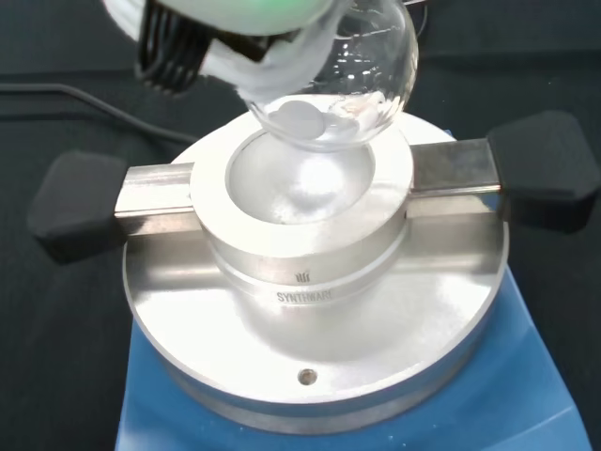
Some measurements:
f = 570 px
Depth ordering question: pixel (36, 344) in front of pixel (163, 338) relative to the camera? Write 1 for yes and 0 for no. 0
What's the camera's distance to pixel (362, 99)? About 15.6 cm
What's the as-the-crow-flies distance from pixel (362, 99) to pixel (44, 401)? About 21.7 cm
